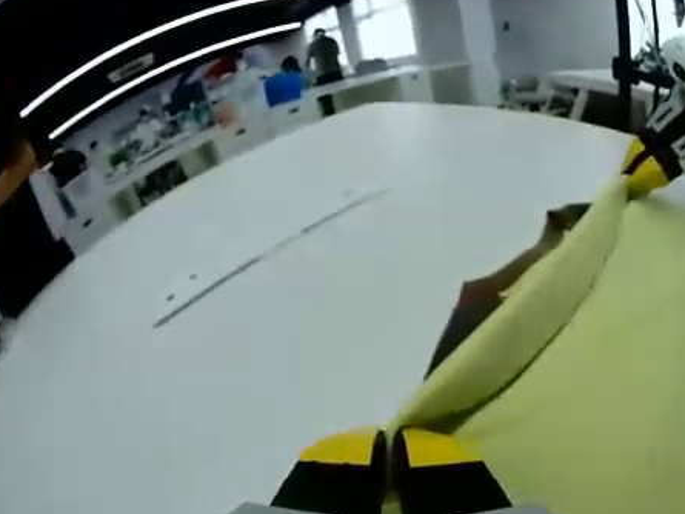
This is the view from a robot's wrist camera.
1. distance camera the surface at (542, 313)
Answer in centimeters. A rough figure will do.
14 centimeters
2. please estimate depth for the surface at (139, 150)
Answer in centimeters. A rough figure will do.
449 centimeters
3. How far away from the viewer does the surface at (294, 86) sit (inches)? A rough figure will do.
88 inches
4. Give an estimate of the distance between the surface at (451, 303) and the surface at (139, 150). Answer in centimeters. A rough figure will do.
584 centimeters
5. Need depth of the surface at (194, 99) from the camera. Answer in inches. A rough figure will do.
192 inches
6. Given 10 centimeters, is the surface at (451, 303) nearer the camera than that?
no
